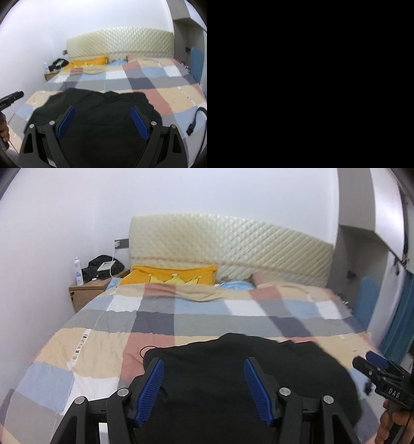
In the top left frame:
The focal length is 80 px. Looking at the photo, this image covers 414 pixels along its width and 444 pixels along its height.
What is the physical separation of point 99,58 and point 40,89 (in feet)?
2.79

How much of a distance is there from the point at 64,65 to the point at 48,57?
0.43 meters

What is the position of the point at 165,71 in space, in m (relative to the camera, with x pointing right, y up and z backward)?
(0.585, 0.135, -0.571)

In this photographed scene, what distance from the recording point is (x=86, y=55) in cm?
113.3

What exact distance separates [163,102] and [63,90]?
724 millimetres

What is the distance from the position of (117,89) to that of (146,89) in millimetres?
202

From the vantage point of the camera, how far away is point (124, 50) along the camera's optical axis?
37.77 inches

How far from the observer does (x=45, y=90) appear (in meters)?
0.67

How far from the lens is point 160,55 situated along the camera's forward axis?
81.2cm

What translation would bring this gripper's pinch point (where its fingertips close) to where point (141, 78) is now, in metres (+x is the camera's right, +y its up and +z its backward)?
(0.305, 0.090, -0.447)

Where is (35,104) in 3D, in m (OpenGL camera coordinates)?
(-0.549, -0.151, -0.471)

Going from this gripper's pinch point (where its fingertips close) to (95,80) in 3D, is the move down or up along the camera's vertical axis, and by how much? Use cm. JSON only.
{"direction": "up", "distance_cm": 8.2}

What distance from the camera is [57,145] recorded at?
40mm

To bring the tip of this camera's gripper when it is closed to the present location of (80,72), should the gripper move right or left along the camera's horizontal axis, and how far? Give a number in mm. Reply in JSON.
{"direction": "left", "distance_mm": 235}

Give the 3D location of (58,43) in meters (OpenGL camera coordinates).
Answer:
(-0.867, 0.835, -1.233)

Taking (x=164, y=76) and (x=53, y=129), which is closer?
(x=53, y=129)

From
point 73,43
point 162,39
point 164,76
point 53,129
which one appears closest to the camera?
point 53,129

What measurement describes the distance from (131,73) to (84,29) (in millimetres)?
997

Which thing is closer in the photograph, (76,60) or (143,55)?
(143,55)

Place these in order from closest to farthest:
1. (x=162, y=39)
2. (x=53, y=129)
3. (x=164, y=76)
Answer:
(x=53, y=129), (x=164, y=76), (x=162, y=39)

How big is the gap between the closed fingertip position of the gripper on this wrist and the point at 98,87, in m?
0.47

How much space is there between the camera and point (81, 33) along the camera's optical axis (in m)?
1.05

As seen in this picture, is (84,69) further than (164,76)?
Yes

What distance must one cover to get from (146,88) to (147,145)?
0.50 m

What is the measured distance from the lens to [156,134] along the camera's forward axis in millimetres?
50

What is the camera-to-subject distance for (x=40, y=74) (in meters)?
1.12

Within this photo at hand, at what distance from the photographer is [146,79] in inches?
21.90
